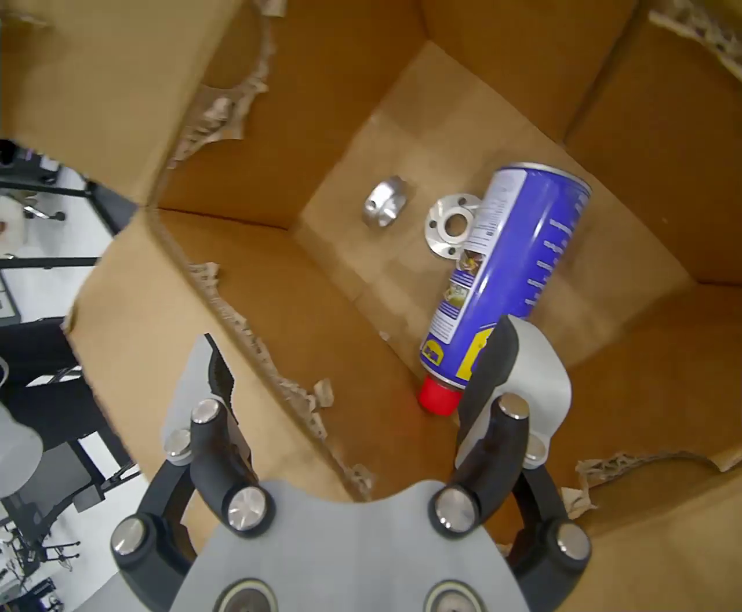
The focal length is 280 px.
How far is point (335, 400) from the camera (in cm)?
19.2
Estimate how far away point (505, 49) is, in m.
0.16
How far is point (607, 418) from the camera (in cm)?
16.5
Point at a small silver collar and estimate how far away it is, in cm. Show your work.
Location: (385, 199)
Edges: (371, 223), (401, 178)
Size in pixels = √((401 − 371)² + (223 − 178)²) = 54 px
Physical size ≈ 4.9 cm
Depth = focal length × physical size ÷ size in pixels = 280 × 4.9 ÷ 54 = 25.4 cm
